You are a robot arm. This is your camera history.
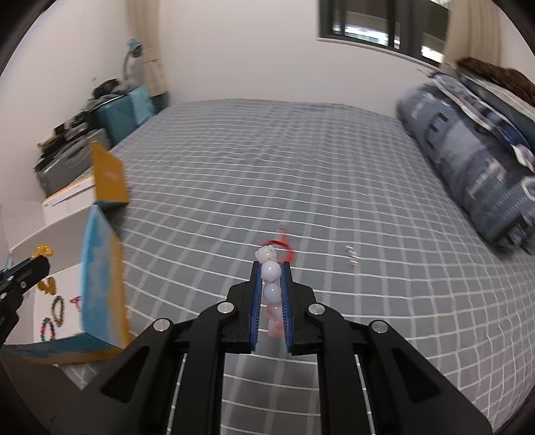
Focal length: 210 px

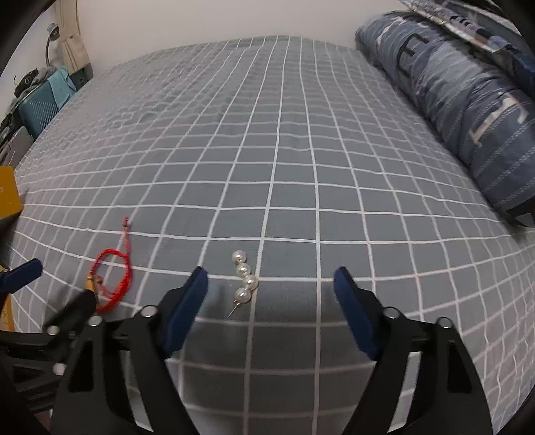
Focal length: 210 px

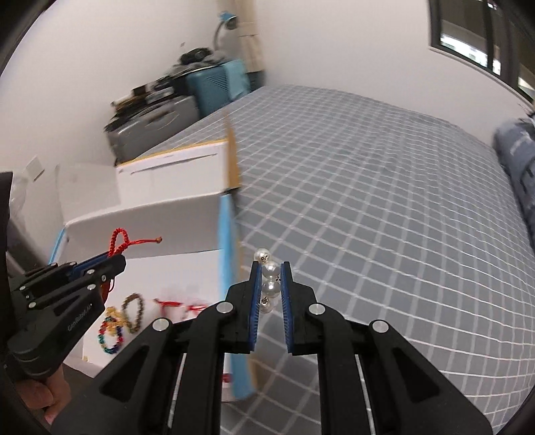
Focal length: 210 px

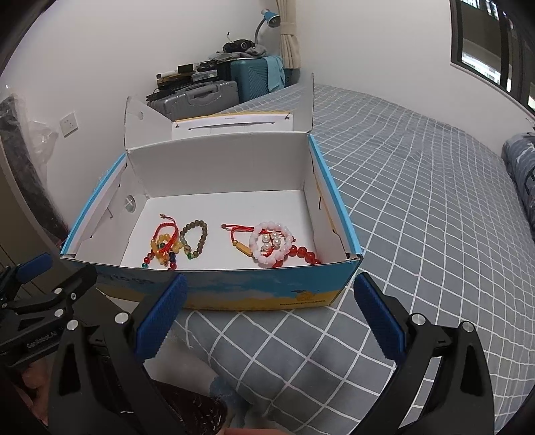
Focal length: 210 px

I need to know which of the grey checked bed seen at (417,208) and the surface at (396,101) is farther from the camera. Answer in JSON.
{"value": "surface at (396,101)"}
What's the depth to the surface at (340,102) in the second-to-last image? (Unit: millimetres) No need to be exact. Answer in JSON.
{"value_mm": 835}
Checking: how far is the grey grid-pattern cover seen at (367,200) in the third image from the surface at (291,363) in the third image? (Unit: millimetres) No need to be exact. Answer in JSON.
{"value_mm": 355}
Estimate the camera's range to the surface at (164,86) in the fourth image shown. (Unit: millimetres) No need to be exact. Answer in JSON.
{"value_mm": 749}
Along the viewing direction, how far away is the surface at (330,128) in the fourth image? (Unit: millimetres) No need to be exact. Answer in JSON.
{"value_mm": 682}
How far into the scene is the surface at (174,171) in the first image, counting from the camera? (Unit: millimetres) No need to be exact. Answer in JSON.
{"value_mm": 575}
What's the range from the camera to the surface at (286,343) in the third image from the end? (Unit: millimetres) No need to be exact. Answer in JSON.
{"value_mm": 127}
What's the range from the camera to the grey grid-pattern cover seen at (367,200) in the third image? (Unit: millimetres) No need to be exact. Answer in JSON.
{"value_mm": 418}
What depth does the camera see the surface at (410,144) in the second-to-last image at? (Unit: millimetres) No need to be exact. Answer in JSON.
{"value_mm": 614}
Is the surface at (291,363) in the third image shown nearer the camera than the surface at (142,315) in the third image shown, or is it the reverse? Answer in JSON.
{"value": "surface at (291,363) in the third image shown"}
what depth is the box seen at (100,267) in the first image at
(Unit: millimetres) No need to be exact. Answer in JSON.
{"value_mm": 218}
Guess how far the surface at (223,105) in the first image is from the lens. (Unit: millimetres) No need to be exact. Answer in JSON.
{"value_mm": 983}
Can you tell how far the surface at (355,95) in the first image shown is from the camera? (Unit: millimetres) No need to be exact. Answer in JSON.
{"value_mm": 885}
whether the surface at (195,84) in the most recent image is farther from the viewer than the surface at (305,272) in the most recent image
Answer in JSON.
{"value": true}
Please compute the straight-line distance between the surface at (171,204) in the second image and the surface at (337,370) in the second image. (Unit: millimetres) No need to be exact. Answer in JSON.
{"value_mm": 218}
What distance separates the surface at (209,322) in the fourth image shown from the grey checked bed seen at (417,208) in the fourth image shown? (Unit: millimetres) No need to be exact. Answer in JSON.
{"value_mm": 444}
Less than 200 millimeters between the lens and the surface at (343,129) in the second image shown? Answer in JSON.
{"value": false}
